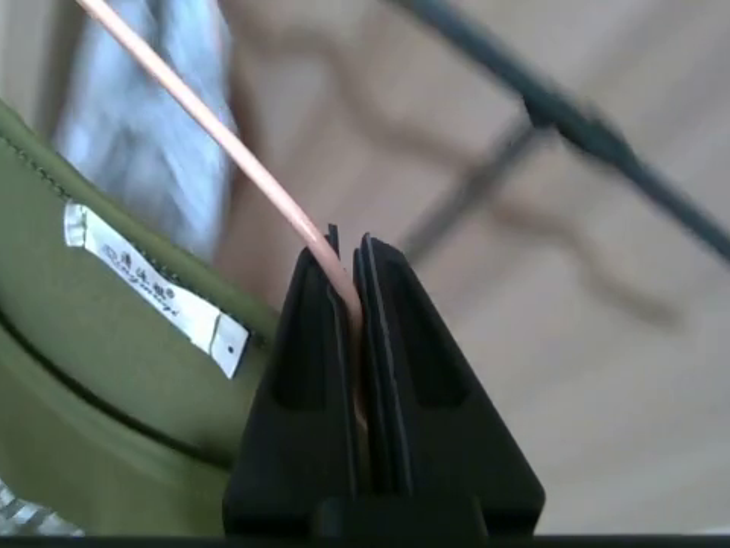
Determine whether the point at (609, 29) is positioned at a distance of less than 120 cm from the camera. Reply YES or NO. YES.
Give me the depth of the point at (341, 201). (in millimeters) 748
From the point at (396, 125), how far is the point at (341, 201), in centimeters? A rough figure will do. 14
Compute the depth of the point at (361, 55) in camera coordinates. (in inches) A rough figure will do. 24
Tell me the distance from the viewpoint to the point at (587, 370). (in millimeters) 828
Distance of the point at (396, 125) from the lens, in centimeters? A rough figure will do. 66
